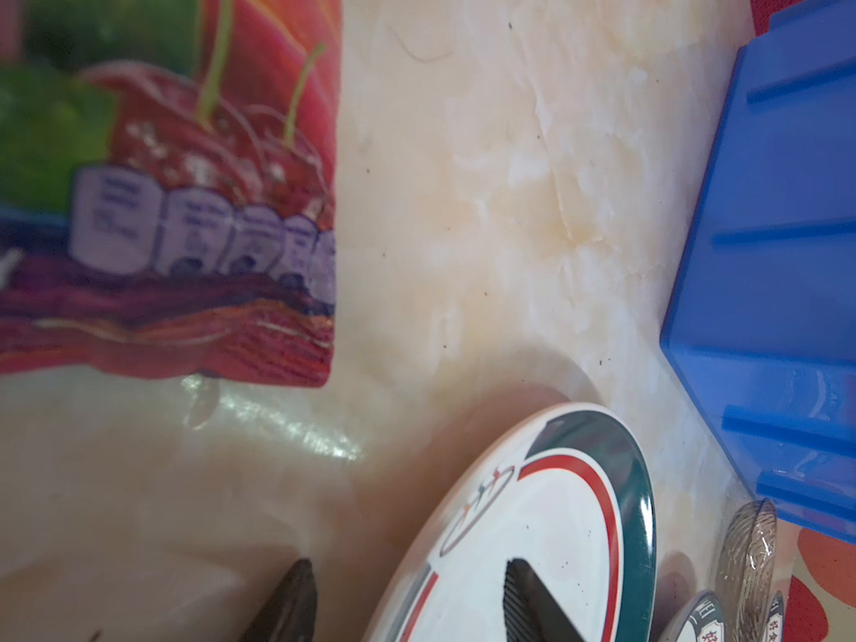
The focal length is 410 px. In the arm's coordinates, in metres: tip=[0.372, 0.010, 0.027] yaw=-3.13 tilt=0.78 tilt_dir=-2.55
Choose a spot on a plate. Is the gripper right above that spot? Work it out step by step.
Plate: at (550, 502)
Spot straight below the gripper: (363, 545)
Offset right in the picture ≈ 0.078 m
Offset up in the picture ≈ -0.009 m, after correcting for the viewing angle (in raw pixels, the point is above the landing spot)
Picture right, in the arm's axes = (cos(yaw), sin(yaw)) = (cos(-3.13), sin(-3.13)) = (-1.000, -0.012)
Picture up, in the arm's axes = (-sin(yaw), cos(yaw)) = (0.012, -1.000)
Move = offset right × picture right + offset up × picture up = 0.078 × (-1.000, -0.012) + (-0.009) × (0.012, -1.000) = (-0.078, 0.008) m
New position = tip + move = (0.372, 0.010) + (-0.078, 0.008) = (0.294, 0.018) m
Length of the move = √((-0.078)² + 0.008²) = 0.078 m
Lined up (within 0.02 m)? 0.078 ≥ 0.02, so no
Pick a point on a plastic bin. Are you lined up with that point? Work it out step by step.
Plastic bin: at (809, 337)
Spot straight below the gripper: (363, 545)
Offset right in the picture ≈ 0.189 m
Offset up in the picture ≈ 0.047 m
Picture right, in the arm's axes = (cos(yaw), sin(yaw)) = (cos(-3.13), sin(-3.13)) = (-1.000, -0.012)
Picture up, in the arm's axes = (-sin(yaw), cos(yaw)) = (0.012, -1.000)
Move = offset right × picture right + offset up × picture up = 0.189 × (-1.000, -0.012) + 0.047 × (0.012, -1.000) = (-0.188, -0.049) m
New position = tip + move = (0.372, 0.010) + (-0.188, -0.049) = (0.184, -0.039) m
Length of the move = √((-0.188)² + (-0.049)²) = 0.194 m
Lined up (within 0.02 m)? 0.194 ≥ 0.02, so no
